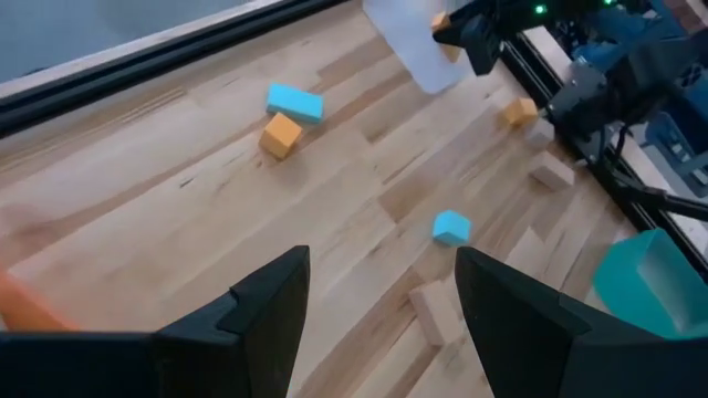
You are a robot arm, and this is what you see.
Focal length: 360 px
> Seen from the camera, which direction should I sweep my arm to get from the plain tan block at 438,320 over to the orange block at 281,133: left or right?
Left
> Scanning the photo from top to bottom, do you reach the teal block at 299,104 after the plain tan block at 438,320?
No
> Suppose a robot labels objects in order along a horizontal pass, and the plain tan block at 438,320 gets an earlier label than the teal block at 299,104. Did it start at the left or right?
Right
